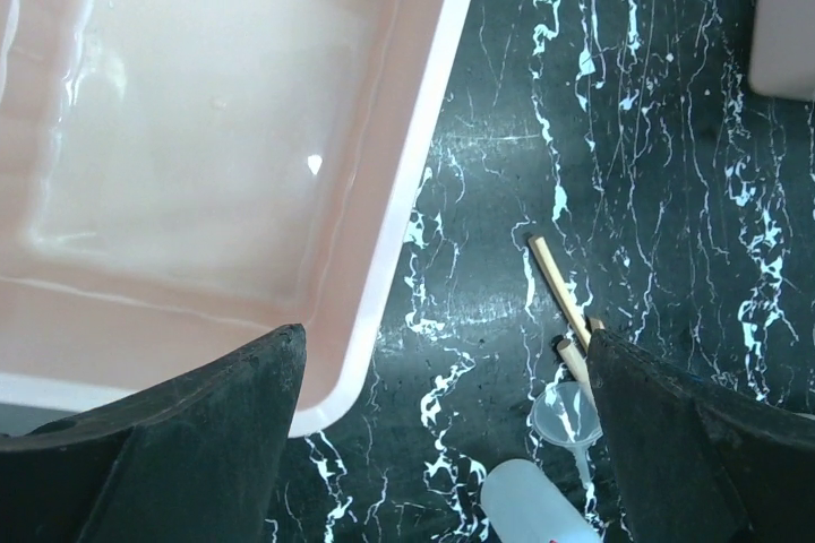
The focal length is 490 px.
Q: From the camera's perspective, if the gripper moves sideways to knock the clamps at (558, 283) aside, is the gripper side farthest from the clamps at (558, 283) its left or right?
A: left
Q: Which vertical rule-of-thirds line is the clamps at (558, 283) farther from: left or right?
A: left
